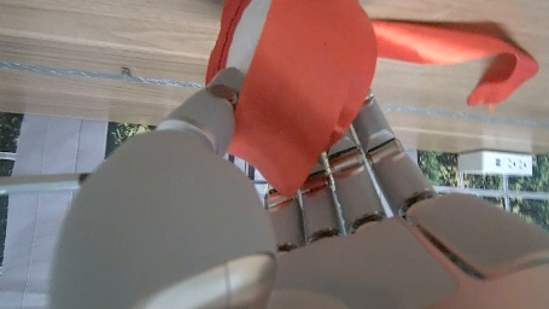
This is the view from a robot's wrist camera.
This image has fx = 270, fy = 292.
What distance separates the surface at 99,83 from the camera? (in cm) Tell me briefly.

Estimated at 35.7 cm.

Judge whether the surface at 461,132 lies more than 82 cm away from the camera.

No

Estimate depth: the surface at 66,162. (in cm) Answer in a sentence.

I'd estimate 55.3 cm.

I'd like the distance from the camera to the surface at 226,130. (in cm) Answer in a sentence.

The surface at 226,130 sits about 9.4 cm away.

Straight-line distance, the surface at 494,71 to the surface at 99,83? (in cm) Tell me briefly.

Roughly 44.5 cm.

Depth to the surface at 494,71, please. (in cm) Answer in a sentence.

The camera is 25.1 cm from the surface at 494,71.

From where this photo was taken, how far away is the surface at 381,165? (in cm) Tell me briefly.

Somewhere near 11.3 cm.

